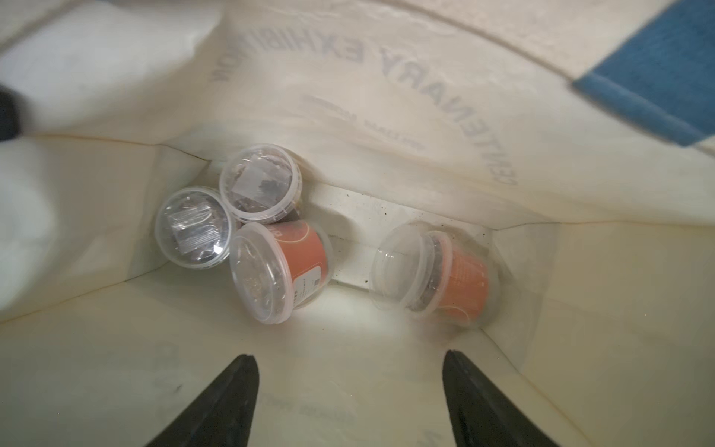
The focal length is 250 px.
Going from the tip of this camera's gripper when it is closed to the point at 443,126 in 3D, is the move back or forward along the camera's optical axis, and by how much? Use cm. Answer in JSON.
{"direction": "forward", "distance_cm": 2.2}

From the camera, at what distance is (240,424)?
82mm

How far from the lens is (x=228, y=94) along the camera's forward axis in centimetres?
13.4

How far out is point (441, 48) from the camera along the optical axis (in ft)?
0.251

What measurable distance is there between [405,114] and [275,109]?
7.6cm

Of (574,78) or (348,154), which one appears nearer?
(574,78)

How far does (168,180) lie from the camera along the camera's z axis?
20.3 cm

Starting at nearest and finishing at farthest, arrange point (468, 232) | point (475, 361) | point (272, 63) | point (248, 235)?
point (272, 63), point (248, 235), point (475, 361), point (468, 232)

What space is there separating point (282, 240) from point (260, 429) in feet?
0.359

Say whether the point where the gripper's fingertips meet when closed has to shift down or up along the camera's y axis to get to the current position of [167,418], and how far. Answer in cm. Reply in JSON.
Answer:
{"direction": "down", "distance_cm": 4.7}

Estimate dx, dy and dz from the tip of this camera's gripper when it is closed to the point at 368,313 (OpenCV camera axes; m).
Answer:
(0.017, 0.036, 0.159)

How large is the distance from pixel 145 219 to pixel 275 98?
14.9cm

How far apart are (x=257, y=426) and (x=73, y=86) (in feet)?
0.577

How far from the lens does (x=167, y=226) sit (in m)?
0.204

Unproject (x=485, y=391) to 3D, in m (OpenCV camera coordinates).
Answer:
(0.039, 0.045, 0.072)

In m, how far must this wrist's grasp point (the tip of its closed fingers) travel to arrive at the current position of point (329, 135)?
0.123

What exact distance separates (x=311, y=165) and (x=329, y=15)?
142 mm

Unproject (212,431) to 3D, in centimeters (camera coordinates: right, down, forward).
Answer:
(-3.6, 5.1, 6.5)

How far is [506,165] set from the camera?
0.435ft

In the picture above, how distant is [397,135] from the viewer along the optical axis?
137mm

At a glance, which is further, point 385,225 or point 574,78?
point 385,225

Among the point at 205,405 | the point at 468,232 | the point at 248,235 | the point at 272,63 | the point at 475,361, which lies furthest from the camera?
the point at 468,232

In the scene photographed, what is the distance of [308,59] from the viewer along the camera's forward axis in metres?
0.099

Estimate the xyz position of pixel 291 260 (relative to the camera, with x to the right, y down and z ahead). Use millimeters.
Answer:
(-43, 25, 180)

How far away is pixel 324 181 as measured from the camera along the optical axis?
0.824ft

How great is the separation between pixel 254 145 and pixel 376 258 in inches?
6.23

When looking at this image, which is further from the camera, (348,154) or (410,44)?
(348,154)
